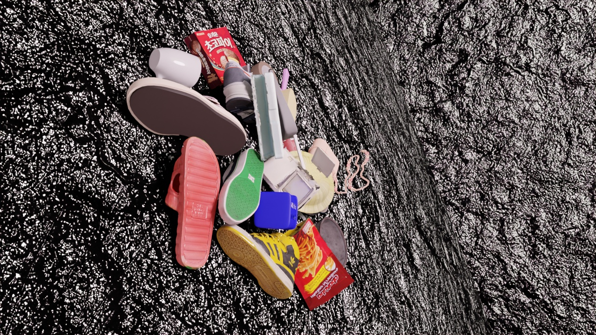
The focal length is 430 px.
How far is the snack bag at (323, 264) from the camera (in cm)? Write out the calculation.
Edges: (287, 230), (330, 298)
Real size parallel to the image plane: about 20.4 cm
Size in the image = sqrt((330 - 287)^2 + (298 - 230)^2) = 80 px
Depth = focal length * real size / size in the image = 430 * 20.4 / 80 = 109.7 cm
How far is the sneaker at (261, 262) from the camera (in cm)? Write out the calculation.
Edges: (218, 243), (297, 243)
Real size parallel to the image plane: about 17.1 cm
Size in the image = 297 - 218 = 79 px
Depth = focal length * real size / size in the image = 430 * 17.1 / 79 = 93.1 cm
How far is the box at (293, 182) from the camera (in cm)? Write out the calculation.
Edges: (273, 157), (318, 213)
Real size parallel to the image plane: about 17.5 cm
Size in the image = sqrt((318 - 273)^2 + (213 - 157)^2) = 72 px
Depth = focal length * real size / size in the image = 430 * 17.5 / 72 = 104.5 cm
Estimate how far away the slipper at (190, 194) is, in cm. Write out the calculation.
Edges: (200, 138), (181, 265)
Real size parallel to the image plane: about 24.6 cm
Size in the image = sqrt((200 - 181)^2 + (265 - 138)^2) = 128 px
Depth = focal length * real size / size in the image = 430 * 24.6 / 128 = 82.6 cm
